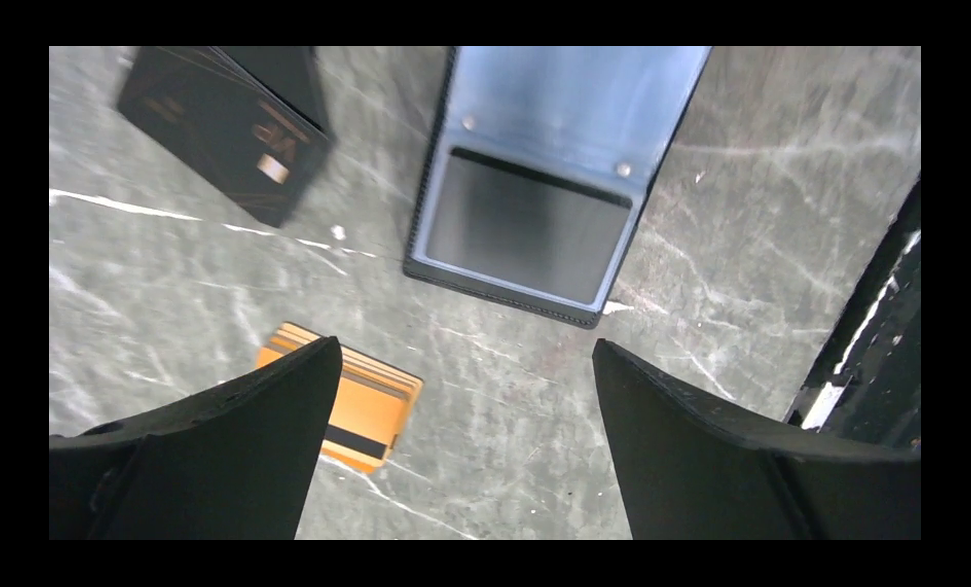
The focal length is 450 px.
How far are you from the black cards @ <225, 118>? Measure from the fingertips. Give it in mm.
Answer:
159 millimeters
